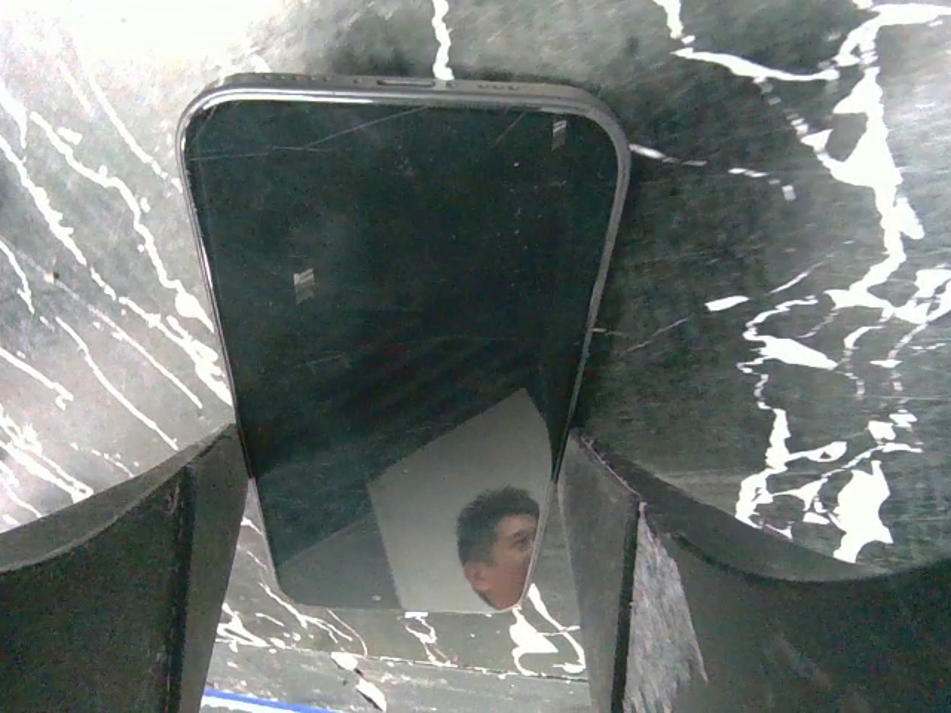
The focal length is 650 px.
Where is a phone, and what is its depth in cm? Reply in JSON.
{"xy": [407, 201], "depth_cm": 10.5}
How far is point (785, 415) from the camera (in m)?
0.13
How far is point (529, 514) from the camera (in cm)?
15.3
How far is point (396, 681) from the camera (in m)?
0.29
